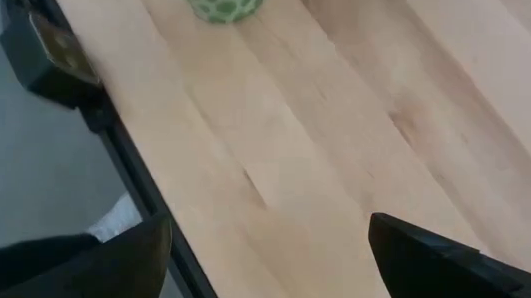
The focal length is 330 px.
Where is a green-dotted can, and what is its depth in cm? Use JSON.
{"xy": [223, 5], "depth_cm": 21.1}
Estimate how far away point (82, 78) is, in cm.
20.7
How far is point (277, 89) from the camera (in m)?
0.212
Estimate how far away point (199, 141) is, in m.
0.218
